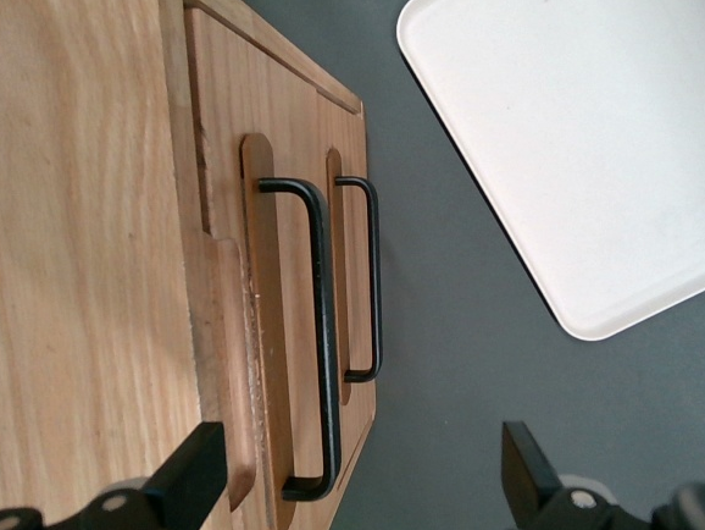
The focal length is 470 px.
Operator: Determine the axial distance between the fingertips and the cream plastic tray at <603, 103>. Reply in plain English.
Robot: The approach-axis offset between the TCP and the cream plastic tray is 309 millimetres.
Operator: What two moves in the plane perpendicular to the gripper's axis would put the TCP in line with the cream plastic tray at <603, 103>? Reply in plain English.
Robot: The sideways and vertical offset from the gripper's axis to the cream plastic tray at <603, 103> is 210 millimetres right and 171 millimetres up.
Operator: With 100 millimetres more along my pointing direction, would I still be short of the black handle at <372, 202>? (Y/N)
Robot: Y
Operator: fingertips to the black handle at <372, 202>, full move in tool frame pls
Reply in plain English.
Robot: The TCP reaches the black handle at <372, 202> after a tool-frame translation of 3 millimetres left, 77 millimetres up and 219 millimetres forward.
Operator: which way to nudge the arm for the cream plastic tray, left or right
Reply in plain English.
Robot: To center on the cream plastic tray, the arm must translate right.
